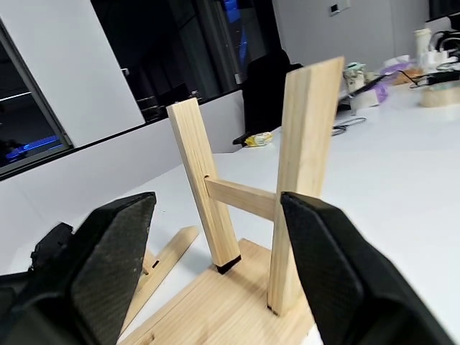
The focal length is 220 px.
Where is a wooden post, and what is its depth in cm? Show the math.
Position in the image: (184, 114)
Edges: (181, 102), (231, 267)
Size in the image = √((231 − 181)² + (267 − 102)²) = 172 px
Physical size ≈ 21.7 cm
Depth = focal length × physical size / size in the image = 220 × 21.7 / 172 = 27.8 cm
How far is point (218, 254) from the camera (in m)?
0.285
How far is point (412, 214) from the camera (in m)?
0.293
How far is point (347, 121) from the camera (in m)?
0.752
